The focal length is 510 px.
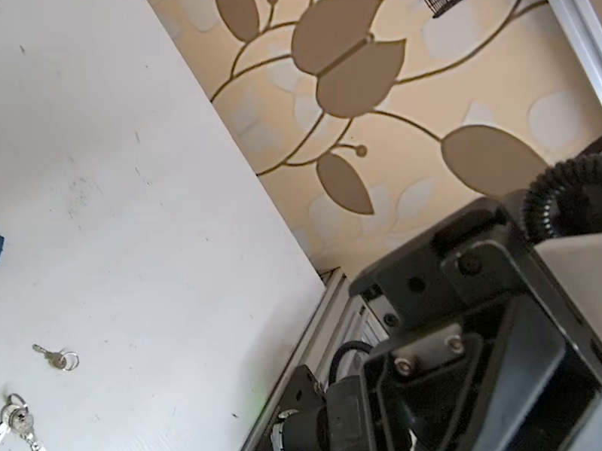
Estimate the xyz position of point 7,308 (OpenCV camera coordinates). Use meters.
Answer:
(-0.236, 0.062, 0.374)

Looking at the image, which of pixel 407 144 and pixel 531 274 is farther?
pixel 407 144

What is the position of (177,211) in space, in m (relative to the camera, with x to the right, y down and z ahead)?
(-0.146, -0.014, 0.569)

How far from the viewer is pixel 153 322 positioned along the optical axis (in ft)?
1.585

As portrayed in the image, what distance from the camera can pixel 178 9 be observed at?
0.744 metres

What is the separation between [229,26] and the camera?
2.403ft

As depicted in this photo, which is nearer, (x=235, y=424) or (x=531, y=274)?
(x=531, y=274)

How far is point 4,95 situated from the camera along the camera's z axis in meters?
0.441

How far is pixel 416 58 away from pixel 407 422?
1.881 feet

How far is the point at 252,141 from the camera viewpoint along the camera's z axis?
2.598 ft

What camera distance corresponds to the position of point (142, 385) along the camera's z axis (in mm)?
447

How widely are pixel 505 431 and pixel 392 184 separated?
2.037 ft

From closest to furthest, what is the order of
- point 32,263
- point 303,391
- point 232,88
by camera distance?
1. point 32,263
2. point 303,391
3. point 232,88

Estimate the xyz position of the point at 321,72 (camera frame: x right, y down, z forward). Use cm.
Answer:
(2.3, -19.8, 71.7)

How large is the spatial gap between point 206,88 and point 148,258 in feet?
1.173

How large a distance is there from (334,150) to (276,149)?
93 millimetres

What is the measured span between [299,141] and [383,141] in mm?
124

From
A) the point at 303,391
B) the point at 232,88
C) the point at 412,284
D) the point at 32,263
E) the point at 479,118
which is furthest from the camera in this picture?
the point at 232,88

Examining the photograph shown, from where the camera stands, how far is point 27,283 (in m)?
0.393

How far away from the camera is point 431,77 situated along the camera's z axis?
2.214ft

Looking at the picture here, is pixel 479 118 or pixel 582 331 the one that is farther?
pixel 479 118

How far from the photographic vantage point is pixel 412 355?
0.594 ft

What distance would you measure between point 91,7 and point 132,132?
15.9 centimetres
